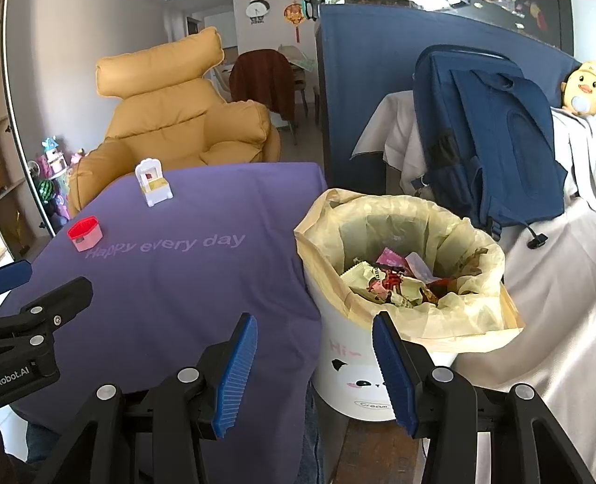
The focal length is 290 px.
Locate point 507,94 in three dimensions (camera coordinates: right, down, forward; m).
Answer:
(0.382, -0.279, 0.377)

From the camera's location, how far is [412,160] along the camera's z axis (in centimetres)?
53.8

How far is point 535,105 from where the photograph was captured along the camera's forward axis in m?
0.363

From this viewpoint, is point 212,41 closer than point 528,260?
No

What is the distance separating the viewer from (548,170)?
0.386m

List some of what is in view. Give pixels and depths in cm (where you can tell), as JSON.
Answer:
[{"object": "dark blue stand", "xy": [370, 88], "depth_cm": 70.3}, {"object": "blue backpack", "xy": [482, 139], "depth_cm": 38.3}, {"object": "yellow duck doll", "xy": [586, 89]}, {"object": "pale sheet", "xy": [570, 316]}]

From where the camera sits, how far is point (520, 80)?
0.365 meters

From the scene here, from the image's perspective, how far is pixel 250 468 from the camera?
16.6 centimetres

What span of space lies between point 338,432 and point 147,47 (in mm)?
4595

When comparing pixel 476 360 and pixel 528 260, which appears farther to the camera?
pixel 528 260

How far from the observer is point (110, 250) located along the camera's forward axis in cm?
40.5

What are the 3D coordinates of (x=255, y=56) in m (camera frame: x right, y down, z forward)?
(-0.352, -1.455, 1.915)

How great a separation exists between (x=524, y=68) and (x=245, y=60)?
1980 millimetres

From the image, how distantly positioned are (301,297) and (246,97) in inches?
86.48

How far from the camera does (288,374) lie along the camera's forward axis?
0.234m

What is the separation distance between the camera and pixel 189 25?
3952mm

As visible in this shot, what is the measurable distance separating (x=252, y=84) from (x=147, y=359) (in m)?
2.253

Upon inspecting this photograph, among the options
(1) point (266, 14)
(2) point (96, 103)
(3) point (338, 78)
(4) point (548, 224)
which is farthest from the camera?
(1) point (266, 14)
